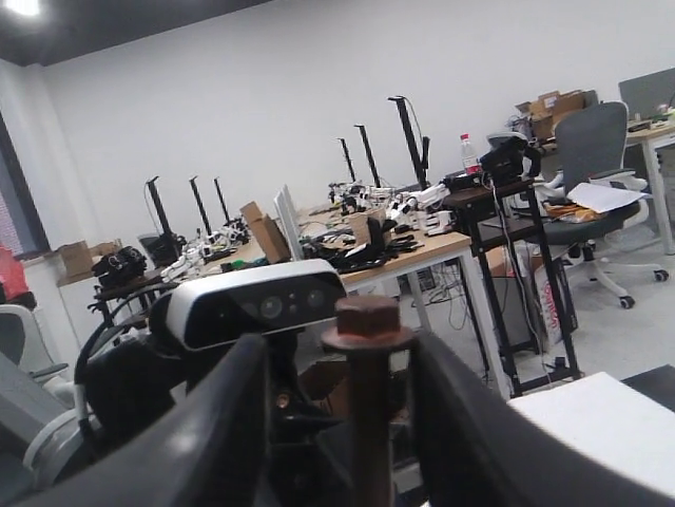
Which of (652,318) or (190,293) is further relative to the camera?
(652,318)

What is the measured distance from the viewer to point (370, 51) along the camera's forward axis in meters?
4.745

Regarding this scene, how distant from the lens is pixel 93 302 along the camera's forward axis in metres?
2.531

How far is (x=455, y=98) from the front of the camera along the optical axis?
474.4 centimetres

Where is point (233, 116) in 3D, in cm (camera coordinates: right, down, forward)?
(-99.2, -105.5, 487.4)

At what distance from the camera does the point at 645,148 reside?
3.119 m

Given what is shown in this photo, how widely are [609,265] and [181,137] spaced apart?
12.312 ft

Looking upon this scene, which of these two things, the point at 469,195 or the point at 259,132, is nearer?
the point at 469,195

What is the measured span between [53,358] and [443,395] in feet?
8.283

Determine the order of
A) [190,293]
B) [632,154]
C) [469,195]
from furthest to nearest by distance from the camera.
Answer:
[632,154]
[469,195]
[190,293]

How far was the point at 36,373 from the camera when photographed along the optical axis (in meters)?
2.154

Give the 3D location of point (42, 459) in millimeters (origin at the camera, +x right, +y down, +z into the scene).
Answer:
(-158, 123, 276)

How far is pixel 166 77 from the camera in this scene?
4.881 m

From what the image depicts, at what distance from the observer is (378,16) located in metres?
4.710

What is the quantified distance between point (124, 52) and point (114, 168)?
109.3 centimetres

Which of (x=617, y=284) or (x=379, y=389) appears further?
(x=617, y=284)

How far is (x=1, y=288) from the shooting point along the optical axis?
288.3cm

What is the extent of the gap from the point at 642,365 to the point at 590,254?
94.5cm

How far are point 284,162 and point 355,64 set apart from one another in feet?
3.657

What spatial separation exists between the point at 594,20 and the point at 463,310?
3.010 metres

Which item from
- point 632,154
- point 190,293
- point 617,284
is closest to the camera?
point 190,293

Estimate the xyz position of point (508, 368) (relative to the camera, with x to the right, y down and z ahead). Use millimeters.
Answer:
(686, 561, 2085)

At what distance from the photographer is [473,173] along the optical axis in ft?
6.865
